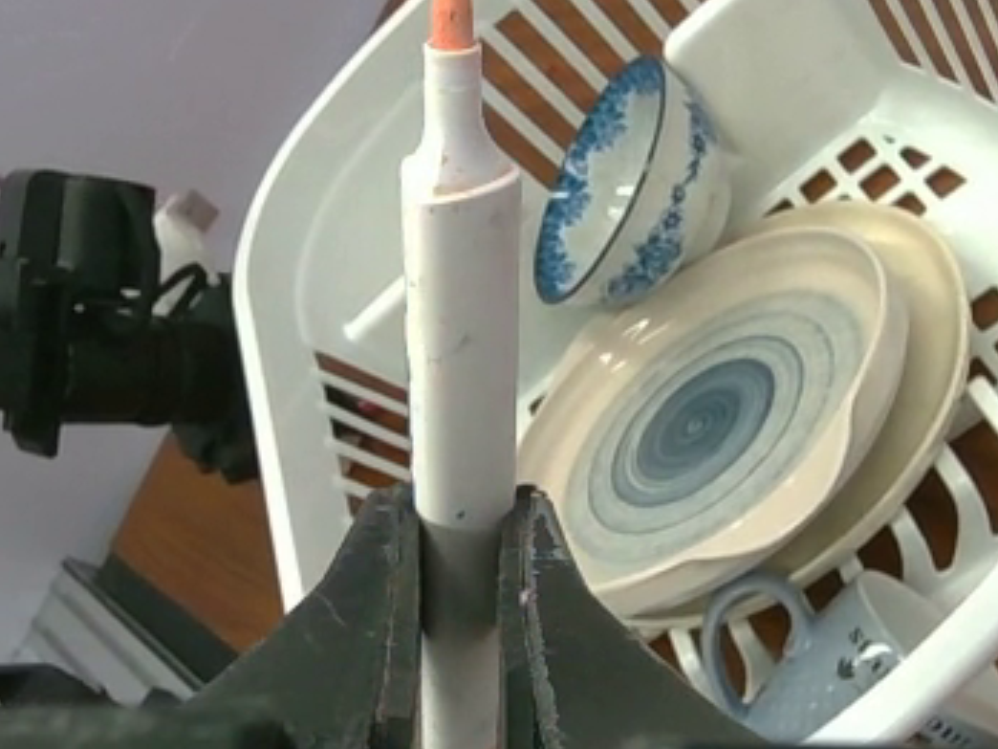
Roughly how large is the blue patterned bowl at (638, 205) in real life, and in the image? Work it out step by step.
True size ≈ 9.6 cm
Opposite edges: (601, 302), (685, 85)
Size in the image = √((685 - 601)² + (302 - 85)²) = 233 px
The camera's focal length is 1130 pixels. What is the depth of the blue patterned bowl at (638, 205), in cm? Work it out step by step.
Depth = focal length × true size / size in the image = 1130 × 9.6 / 233 = 46.6 cm
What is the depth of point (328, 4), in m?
0.903
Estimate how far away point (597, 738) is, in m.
0.075
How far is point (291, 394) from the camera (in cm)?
49.4
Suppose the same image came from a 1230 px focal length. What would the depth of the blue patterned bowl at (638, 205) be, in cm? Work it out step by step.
Depth = focal length × true size / size in the image = 1230 × 9.6 / 233 = 50.7 cm
